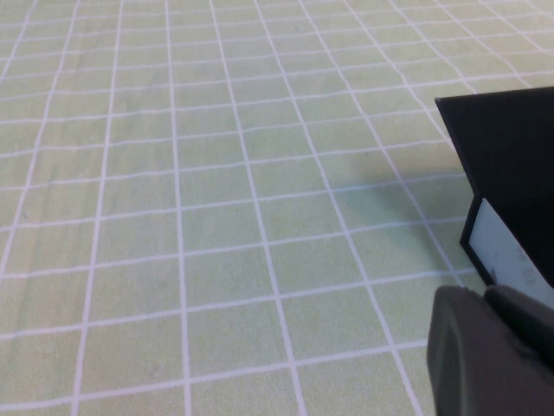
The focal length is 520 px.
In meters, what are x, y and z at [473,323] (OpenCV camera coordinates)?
(0.033, 0.018, 0.087)

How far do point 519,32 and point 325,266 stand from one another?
0.362m

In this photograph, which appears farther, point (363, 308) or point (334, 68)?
point (334, 68)

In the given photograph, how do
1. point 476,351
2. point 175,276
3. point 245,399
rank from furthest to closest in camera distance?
point 175,276 → point 245,399 → point 476,351

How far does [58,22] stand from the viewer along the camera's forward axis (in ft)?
1.815

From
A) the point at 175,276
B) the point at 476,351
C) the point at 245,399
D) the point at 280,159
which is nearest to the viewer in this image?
the point at 476,351

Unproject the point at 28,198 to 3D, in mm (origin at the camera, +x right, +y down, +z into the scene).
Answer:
(-161, -11, 345)

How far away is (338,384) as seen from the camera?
9.57 inches

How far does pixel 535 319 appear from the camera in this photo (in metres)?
0.090

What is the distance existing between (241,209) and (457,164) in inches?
6.05

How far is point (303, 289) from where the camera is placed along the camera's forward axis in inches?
11.20

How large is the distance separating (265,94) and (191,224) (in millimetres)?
163

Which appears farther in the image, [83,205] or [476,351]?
[83,205]

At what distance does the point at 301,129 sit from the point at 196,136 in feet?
0.261

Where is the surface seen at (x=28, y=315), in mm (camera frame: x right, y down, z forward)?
(-128, 53, 276)

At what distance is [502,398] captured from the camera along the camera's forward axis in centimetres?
5.7

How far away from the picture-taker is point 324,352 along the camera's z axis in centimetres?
25.6

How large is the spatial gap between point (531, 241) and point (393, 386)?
0.096 metres

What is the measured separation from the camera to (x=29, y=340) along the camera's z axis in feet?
0.867

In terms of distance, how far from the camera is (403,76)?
45.4cm

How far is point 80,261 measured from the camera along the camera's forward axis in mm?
303

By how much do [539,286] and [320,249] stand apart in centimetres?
11.7

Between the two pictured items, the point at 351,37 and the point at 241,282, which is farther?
the point at 351,37
